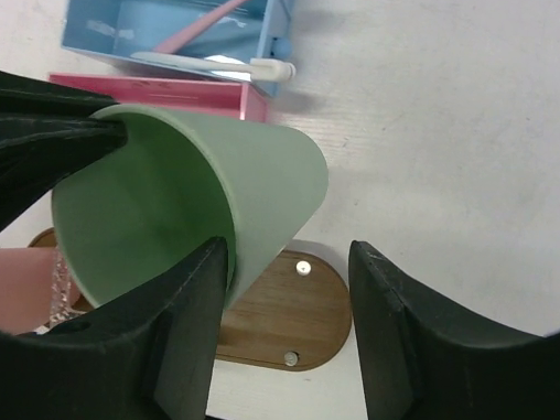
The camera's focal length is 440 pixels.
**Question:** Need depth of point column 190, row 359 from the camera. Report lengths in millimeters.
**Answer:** 98 mm

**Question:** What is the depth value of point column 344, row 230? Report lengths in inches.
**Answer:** 15.1 in

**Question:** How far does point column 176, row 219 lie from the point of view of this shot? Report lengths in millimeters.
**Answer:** 216 mm

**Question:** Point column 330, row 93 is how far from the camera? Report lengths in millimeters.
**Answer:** 379 mm

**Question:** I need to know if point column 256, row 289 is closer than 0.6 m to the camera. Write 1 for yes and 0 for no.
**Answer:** 1

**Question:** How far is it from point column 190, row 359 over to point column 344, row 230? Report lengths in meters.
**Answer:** 0.296 m

